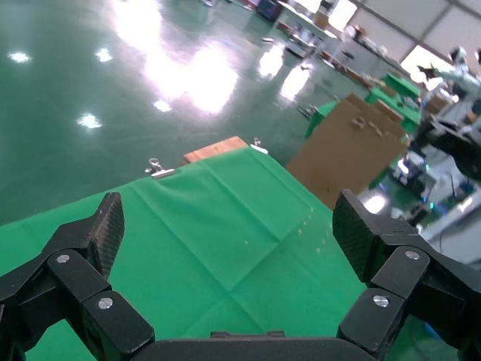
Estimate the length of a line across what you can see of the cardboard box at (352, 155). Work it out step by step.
True size ≈ 40.8 cm
Edge pixels: (319, 125), (375, 176)
Size in the image = √((375 − 319)² + (176 − 125)²) = 76 px
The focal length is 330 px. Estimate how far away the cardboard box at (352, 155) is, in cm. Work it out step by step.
Distance = focal length × true size / size in the image = 330 × 40.8 / 76 = 177.2 cm
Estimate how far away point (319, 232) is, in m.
1.03
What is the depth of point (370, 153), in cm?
173.2
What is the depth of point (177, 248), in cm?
70.9
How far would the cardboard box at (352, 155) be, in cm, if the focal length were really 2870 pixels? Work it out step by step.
Distance = focal length × true size / size in the image = 2870 × 40.8 / 76 = 1540.7 cm
